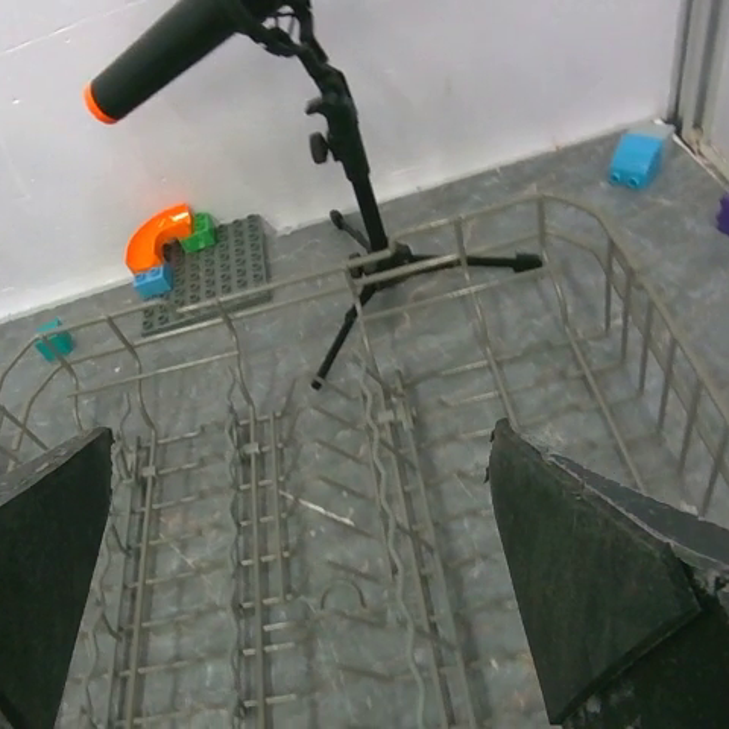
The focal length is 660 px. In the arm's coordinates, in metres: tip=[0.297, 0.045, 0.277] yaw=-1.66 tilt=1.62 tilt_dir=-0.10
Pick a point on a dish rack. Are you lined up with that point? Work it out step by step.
Dish rack: pixel (302, 603)
Where the gripper would land if lowered vertically: (459, 727)
Error right in the image ~ -0.086 m
Error up in the image ~ 0.077 m
Image right, in the arm's axes = (cos(yaw), sin(yaw)) = (cos(-1.66), sin(-1.66)) = (-0.089, -0.996)
Image up, in the arm's axes = (-sin(yaw), cos(yaw)) = (0.996, -0.089)
Move = error right * image right + error up * image up = -0.086 * (-0.089, -0.996) + 0.077 * (0.996, -0.089) = (0.084, 0.079) m
New position = tip + move = (0.297, 0.045) + (0.084, 0.079) = (0.381, 0.124) m
Distance to move = sqrt(0.084**2 + 0.079**2) = 0.115 m
Lined up (within 0.02 m)? 0.115 >= 0.02, so no
